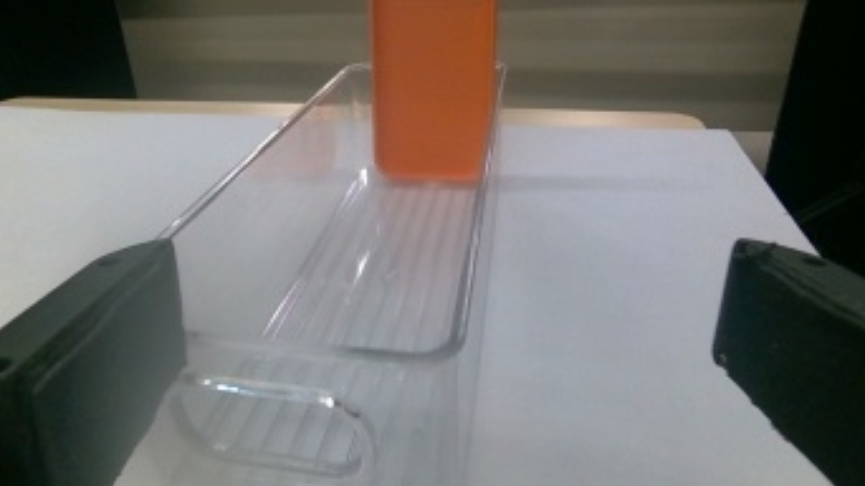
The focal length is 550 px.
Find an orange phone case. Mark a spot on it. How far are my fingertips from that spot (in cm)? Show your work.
Where the fingertips would meet: at (439, 251), depth ~ 11.2 cm
Orange phone case: at (433, 51), depth ~ 33.3 cm
Forward = object depth - fingertip depth = 33.3 - 11.2 = 22.1 cm
Right of the fingertips ~ 1.4 cm
Down from the fingertips ~ -10.8 cm
Straight-line distance = sqrt(forward**2 + right**2 + down**2) = sqrt(22.1**2 + 1.4**2 + (-10.8)**2) = 24.6 cm
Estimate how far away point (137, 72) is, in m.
1.767
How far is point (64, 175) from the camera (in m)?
0.413
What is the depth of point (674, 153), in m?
0.381
